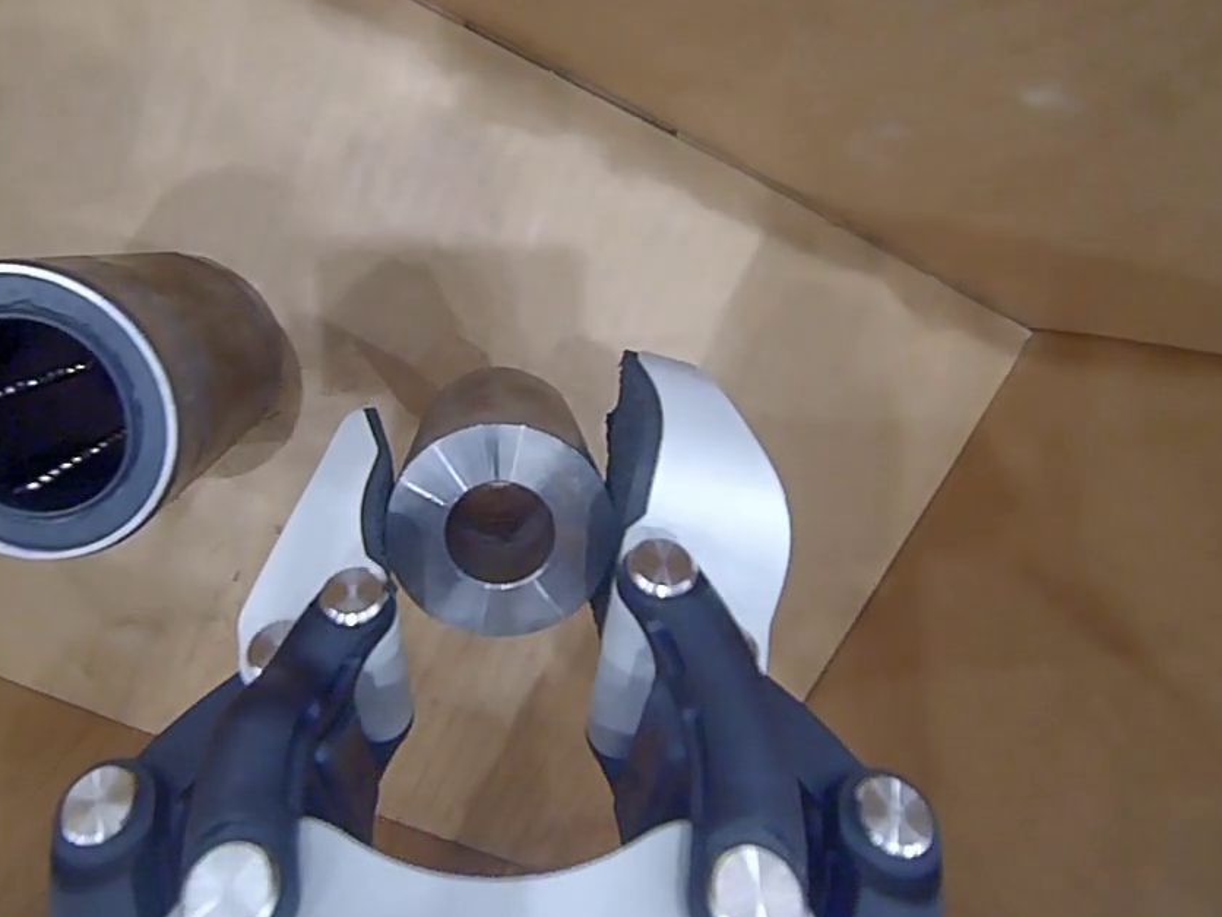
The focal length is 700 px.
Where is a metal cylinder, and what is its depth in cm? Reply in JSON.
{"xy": [51, 398], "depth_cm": 13.5}
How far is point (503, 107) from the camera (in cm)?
16.7
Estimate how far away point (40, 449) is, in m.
0.13
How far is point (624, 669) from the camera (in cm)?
8.1
